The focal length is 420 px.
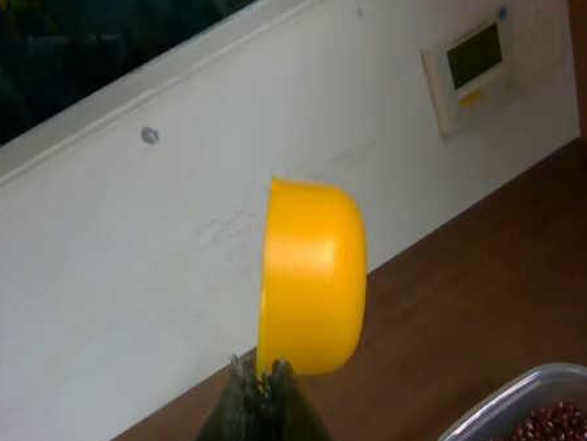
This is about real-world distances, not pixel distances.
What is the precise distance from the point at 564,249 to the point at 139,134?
1.730ft

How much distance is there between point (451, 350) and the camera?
487mm

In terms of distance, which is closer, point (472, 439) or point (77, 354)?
point (472, 439)

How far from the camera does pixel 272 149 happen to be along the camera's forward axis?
0.514 m

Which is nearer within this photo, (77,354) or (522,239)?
(77,354)

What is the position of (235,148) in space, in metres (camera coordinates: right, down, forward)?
(-0.069, -0.085, 0.495)

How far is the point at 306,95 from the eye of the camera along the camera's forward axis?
504mm

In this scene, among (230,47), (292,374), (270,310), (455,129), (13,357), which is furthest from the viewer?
(455,129)

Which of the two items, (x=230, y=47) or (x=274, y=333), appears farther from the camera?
(x=230, y=47)

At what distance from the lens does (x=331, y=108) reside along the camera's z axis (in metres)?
0.523

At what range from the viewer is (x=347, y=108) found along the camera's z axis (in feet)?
1.743

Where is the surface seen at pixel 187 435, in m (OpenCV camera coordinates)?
(-0.138, 0.278, 0.532)

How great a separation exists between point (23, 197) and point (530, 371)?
0.508m

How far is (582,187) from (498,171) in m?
0.110

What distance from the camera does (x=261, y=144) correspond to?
50.6 cm

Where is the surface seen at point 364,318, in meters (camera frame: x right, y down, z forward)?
(0.096, 0.132, 0.575)

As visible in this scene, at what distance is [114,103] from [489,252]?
50.6 centimetres

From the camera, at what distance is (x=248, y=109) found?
48.4 centimetres

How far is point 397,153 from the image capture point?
0.584 m

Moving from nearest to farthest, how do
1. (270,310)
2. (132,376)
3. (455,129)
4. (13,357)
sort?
(270,310) → (13,357) → (132,376) → (455,129)

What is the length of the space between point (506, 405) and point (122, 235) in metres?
0.417

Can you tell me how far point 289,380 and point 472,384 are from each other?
435 mm

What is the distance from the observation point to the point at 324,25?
0.481 m
